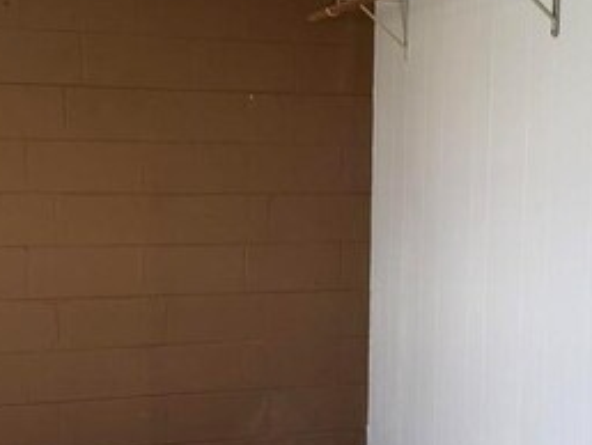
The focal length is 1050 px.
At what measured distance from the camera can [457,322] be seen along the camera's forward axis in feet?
11.9

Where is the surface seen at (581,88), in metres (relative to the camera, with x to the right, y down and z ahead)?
(0.75, -0.35, 2.68)

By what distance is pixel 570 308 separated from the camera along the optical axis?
2.75m

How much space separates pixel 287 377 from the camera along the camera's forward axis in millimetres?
4636

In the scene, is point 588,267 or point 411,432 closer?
point 588,267

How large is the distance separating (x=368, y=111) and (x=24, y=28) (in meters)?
1.45

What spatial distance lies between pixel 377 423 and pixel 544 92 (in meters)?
2.15

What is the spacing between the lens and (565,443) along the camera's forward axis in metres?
2.81

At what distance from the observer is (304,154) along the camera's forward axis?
454 centimetres

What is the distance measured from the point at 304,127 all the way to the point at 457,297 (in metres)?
1.25

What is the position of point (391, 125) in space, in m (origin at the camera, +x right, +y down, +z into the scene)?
(0.40, -0.41, 4.36)

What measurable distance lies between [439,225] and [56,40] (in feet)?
5.59

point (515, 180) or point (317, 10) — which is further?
point (317, 10)

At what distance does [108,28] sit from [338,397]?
6.15 feet

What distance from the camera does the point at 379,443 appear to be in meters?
4.58

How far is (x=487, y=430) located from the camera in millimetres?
3360

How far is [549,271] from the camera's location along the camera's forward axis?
2.87m

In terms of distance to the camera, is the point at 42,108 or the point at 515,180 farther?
the point at 42,108

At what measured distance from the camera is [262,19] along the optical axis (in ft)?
14.6

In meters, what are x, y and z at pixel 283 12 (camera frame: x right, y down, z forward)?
(-0.05, -0.89, 4.47)

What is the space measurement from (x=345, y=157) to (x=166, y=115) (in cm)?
79
